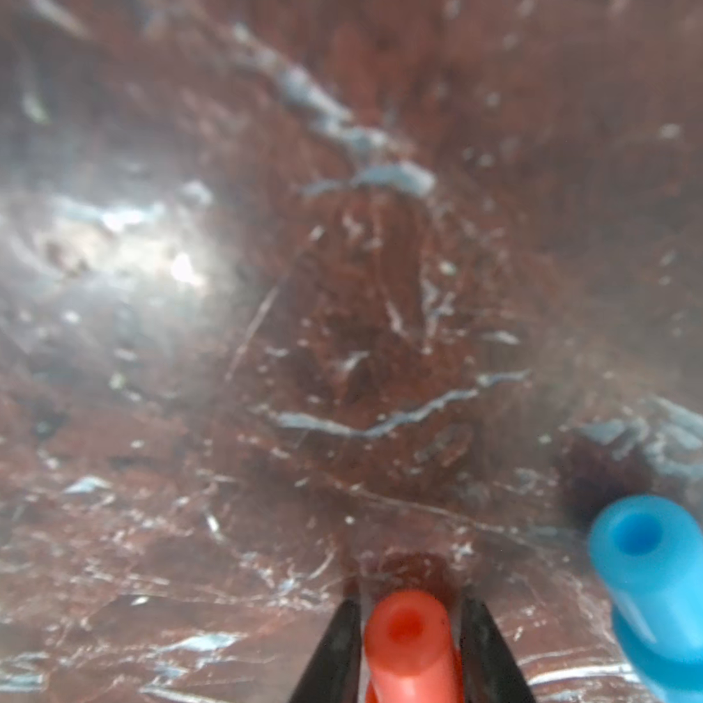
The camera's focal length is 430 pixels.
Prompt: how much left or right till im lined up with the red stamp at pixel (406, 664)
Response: Left by 1 millimeter

